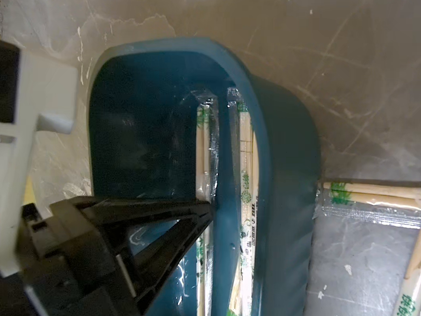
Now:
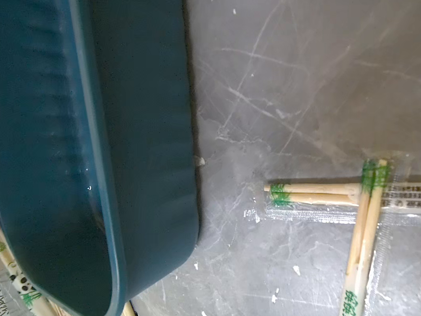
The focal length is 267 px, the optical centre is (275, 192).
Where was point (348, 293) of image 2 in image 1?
[405, 297]
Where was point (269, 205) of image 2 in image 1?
[327, 203]
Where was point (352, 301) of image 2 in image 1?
[408, 306]
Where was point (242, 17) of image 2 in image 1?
[318, 17]
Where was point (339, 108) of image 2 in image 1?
[413, 112]
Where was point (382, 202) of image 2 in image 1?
out of view
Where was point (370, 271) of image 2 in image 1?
out of view
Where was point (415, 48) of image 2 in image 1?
out of view
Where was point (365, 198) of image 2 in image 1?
out of view
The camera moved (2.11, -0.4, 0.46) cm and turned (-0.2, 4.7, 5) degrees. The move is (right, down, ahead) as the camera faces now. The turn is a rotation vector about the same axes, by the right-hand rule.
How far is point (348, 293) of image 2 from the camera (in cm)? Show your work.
Match in image 1: (405, 297)
Lens distortion: small, but non-square pixels can throw off triangulation
Depth ≈ 13.9 cm
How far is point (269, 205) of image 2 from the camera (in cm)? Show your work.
Match in image 1: (327, 203)
Lens distortion: small
With the camera's turn undone = (327, 203) rotated by (0.2, -4.7, -5) degrees = (305, 198)
Disparity in x = 305 − 269 = 36 px
Pixels from centre = 305 − 275 = 30 px
Depth = (focal length × move right − pixels from centre × move ahead) / disparity = (267 × 2.11 − 30 × 0.46) / 36 = (563.37 − 13.8) / 36 = 549.57 / 36 = 15.3 cm
